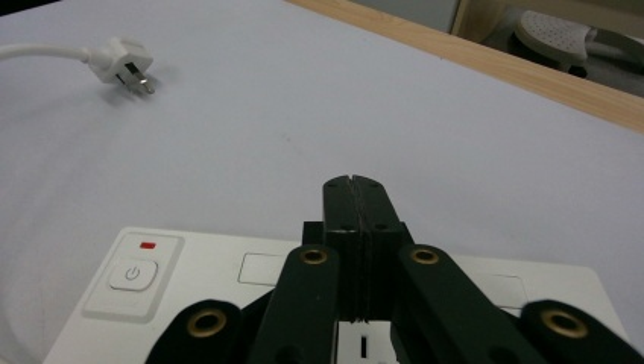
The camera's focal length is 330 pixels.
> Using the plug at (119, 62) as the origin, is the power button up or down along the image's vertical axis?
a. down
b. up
a.
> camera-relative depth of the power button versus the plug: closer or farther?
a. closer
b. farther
a.
